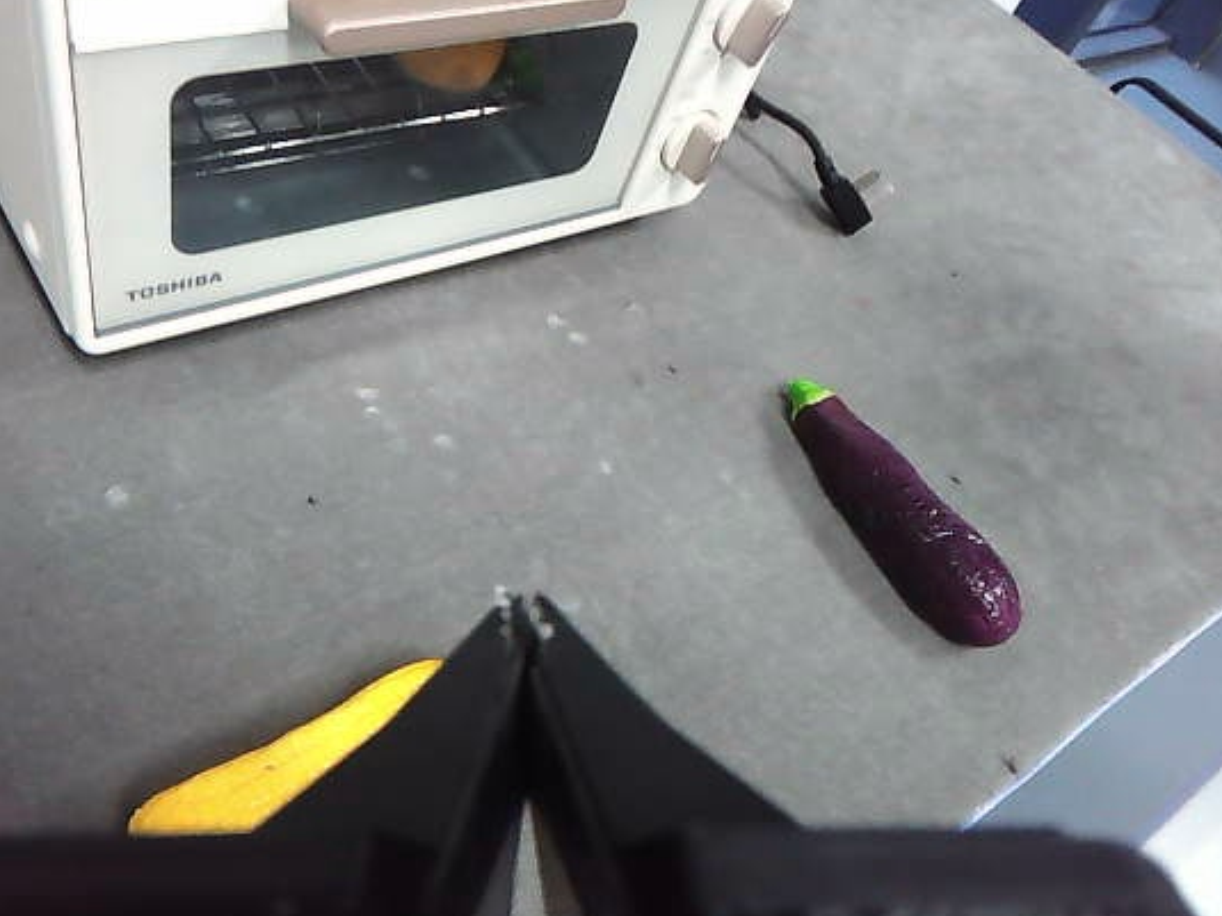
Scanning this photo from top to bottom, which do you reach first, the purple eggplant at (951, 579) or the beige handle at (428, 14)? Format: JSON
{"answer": "the beige handle"}
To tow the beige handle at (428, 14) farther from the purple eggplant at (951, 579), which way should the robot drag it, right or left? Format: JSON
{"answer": "left"}
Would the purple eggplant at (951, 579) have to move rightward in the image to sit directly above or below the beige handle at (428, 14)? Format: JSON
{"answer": "no"}
